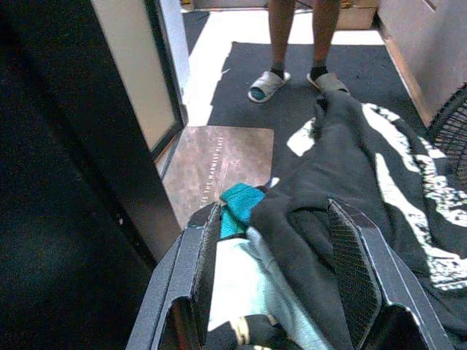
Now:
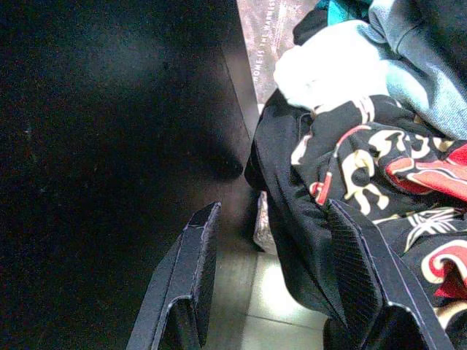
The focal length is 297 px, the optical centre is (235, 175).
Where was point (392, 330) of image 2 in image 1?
on the gripper
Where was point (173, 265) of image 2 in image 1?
on the gripper
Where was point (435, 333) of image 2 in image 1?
on the gripper
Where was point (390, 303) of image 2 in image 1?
on the gripper
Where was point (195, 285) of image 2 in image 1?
on the gripper
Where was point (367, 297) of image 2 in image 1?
on the gripper
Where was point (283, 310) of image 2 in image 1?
out of view
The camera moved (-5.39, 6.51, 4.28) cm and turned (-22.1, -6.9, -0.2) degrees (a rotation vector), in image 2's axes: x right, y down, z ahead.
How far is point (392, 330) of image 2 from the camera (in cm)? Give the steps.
In image 1: it moves with the camera, so can't triangulate
Depth ≈ 6.9 cm
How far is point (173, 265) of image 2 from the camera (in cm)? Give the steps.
In image 1: it moves with the camera, so can't triangulate
Depth ≈ 7.8 cm
